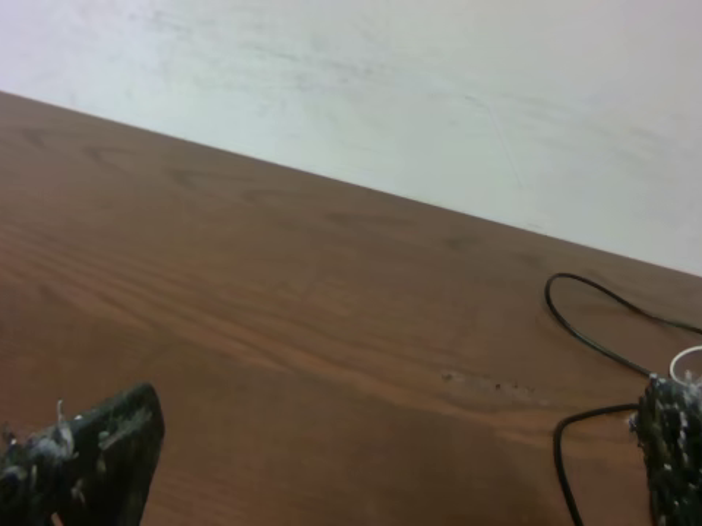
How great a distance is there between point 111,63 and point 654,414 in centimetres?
72.7

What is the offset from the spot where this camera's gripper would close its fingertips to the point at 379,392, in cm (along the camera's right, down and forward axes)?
(1.3, 5.5, 23.4)

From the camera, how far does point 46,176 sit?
20.46 inches

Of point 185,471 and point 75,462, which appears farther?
point 185,471

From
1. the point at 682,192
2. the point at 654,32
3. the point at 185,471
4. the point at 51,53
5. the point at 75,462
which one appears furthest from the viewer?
the point at 51,53

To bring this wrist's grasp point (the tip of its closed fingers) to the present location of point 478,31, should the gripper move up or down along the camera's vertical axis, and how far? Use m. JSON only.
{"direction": "up", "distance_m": 0.288}

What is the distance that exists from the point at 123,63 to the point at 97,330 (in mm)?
441

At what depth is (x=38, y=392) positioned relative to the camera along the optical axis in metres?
0.294

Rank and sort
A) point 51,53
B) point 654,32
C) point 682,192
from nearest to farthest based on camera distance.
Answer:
1. point 654,32
2. point 682,192
3. point 51,53

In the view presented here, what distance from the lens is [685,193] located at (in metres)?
0.522

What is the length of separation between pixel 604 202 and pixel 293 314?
0.408 metres

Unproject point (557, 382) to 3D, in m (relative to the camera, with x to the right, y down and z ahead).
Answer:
(0.163, 0.094, 0.361)

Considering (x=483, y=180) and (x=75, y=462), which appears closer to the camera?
(x=75, y=462)

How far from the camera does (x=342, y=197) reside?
58.8 cm

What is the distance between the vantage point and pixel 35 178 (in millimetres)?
510

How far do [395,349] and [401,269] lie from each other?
4.71 inches

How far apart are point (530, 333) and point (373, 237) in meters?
0.192

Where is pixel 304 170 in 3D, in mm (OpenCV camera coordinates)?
(-60, -124, 639)

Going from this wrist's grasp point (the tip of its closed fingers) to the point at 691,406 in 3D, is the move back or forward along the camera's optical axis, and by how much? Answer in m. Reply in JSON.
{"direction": "back", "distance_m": 0.017}

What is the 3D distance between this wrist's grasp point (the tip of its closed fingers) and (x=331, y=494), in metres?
0.192

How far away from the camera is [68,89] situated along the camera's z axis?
679mm

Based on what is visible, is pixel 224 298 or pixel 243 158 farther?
pixel 243 158

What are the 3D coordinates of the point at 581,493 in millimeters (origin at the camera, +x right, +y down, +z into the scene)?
(142, 142, 280)

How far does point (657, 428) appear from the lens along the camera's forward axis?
8.4 cm

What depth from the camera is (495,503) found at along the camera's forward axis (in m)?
0.268

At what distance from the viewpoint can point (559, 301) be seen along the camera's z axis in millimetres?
462

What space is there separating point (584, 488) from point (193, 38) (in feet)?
2.036
